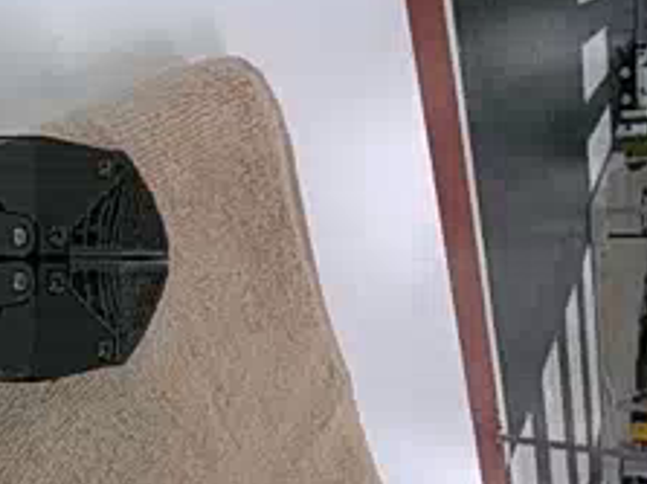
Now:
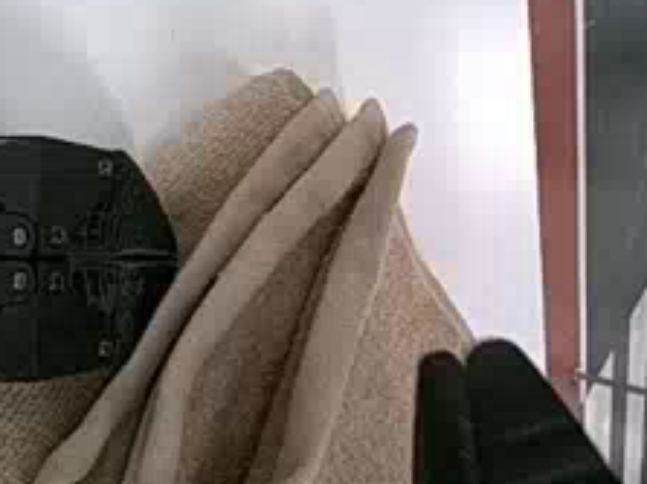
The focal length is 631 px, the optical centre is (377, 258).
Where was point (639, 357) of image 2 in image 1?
[556, 416]
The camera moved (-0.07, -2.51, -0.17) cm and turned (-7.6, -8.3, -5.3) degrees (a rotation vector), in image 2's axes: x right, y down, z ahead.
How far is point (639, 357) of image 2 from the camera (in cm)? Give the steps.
Match in image 1: (556, 416)
Lens distortion: small
Corrected for the turn = (556, 416) rotated by (7.6, 8.3, 5.3) degrees = (641, 356)
Parallax in x = 641 - 639 = 2 px, too small to triangulate
Depth ~ 462.6 cm
